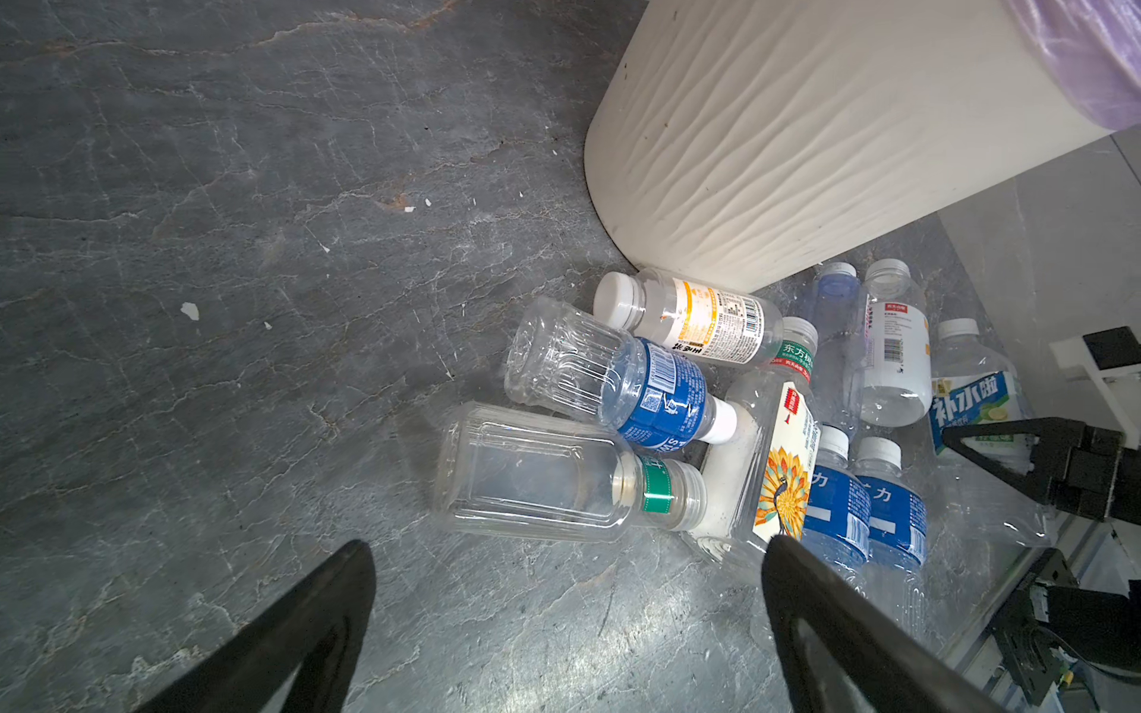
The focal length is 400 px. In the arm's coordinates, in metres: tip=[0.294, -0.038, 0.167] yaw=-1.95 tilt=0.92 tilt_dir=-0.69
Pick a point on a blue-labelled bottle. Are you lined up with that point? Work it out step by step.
Blue-labelled bottle: at (588, 372)
Spot straight below the gripper: (463, 537)
Offset right in the image ≈ 0.054 m
Offset up in the image ≈ 0.082 m
Image right, in the arm's axes = (cos(yaw), sin(yaw)) = (cos(-1.95), sin(-1.95)) = (-0.370, -0.929)
Image up, in the arm's axes = (-sin(yaw), cos(yaw)) = (0.929, -0.370)
Move = offset right * image right + offset up * image up = 0.054 * (-0.370, -0.929) + 0.082 * (0.929, -0.370) = (0.056, -0.081) m
New position = tip + move = (0.294, -0.038) + (0.056, -0.081) = (0.350, -0.119) m
Length of the move = sqrt(0.056^2 + (-0.081)^2) = 0.098 m
Lined up (within 0.02 m)? 0.098 >= 0.02, so no
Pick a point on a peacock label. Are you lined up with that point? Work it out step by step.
Peacock label: at (782, 508)
Spot straight below the gripper: (463, 537)
Offset right in the image ≈ 0.185 m
Offset up in the image ≈ 0.014 m
Image right, in the arm's axes = (cos(yaw), sin(yaw)) = (cos(-1.95), sin(-1.95)) = (-0.370, -0.929)
Image up, in the arm's axes = (-sin(yaw), cos(yaw)) = (0.929, -0.370)
Move = offset right * image right + offset up * image up = 0.185 * (-0.370, -0.929) + 0.014 * (0.929, -0.370) = (-0.055, -0.177) m
New position = tip + move = (0.294, -0.038) + (-0.055, -0.177) = (0.239, -0.215) m
Length of the move = sqrt((-0.055)^2 + (-0.177)^2) = 0.185 m
Lined up (within 0.02 m)? 0.185 >= 0.02, so no
